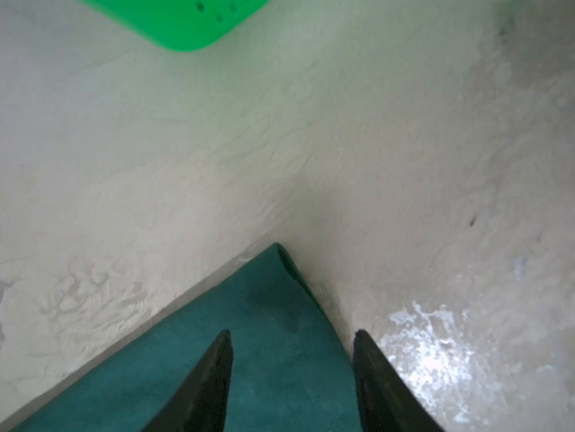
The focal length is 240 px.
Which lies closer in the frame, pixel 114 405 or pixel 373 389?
pixel 373 389

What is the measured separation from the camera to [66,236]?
0.149 m

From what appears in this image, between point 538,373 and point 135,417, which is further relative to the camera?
point 135,417

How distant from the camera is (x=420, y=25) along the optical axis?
11.0 cm

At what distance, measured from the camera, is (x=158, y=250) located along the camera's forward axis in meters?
0.137

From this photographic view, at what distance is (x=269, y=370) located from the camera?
0.409 feet

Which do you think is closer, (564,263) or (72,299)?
(564,263)

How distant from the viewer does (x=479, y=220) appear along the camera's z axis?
0.107m

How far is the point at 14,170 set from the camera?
0.156 metres

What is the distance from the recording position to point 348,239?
0.386ft

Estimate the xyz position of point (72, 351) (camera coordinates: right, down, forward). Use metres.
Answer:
(-0.129, 0.076, 0.149)

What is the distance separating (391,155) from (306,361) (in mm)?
103

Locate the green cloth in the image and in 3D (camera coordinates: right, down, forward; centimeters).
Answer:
[251, 317], at (-1.8, 4.9, 12.5)

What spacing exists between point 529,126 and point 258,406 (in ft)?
0.583

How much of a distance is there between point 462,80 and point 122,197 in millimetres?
184

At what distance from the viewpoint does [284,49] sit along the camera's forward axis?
0.402 feet

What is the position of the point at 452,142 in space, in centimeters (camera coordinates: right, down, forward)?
(7.5, -3.1, 10.8)

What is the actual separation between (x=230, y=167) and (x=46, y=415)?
17.9 centimetres
